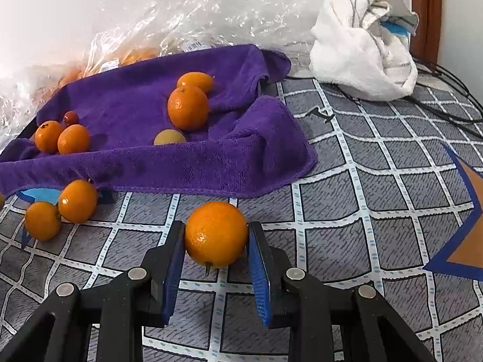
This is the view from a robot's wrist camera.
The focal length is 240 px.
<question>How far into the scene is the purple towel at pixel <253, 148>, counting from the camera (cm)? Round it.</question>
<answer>About 15 centimetres.</answer>
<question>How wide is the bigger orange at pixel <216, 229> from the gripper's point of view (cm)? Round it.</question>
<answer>It's about 3 centimetres across.</answer>
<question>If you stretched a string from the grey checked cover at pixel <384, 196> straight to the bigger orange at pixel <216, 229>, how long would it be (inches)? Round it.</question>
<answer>About 4 inches apart.</answer>
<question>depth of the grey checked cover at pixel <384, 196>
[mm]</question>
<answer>I'd say 129 millimetres.</answer>
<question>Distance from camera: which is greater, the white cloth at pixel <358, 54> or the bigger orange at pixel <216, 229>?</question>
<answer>The white cloth, I'd say.</answer>
